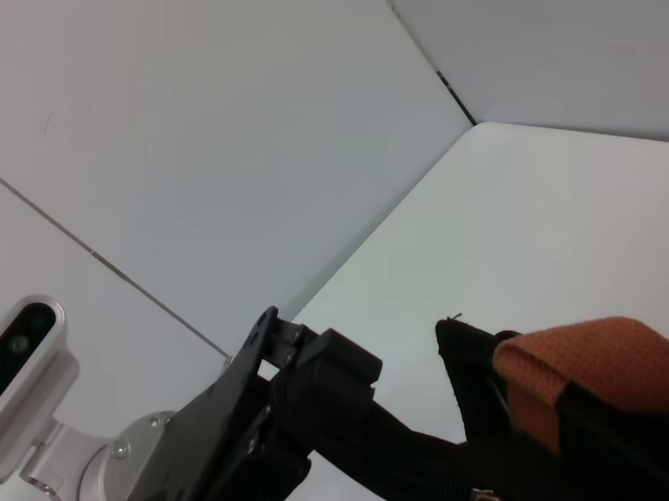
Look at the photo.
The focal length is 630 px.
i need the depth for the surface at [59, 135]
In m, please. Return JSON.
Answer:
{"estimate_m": 0.575}
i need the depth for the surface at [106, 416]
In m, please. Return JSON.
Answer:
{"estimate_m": 0.667}
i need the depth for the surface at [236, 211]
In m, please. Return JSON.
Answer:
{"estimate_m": 0.666}
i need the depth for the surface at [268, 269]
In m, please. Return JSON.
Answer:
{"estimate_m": 0.701}
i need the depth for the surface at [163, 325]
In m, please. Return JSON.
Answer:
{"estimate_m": 0.667}
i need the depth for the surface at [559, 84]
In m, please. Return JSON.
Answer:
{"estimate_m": 0.565}
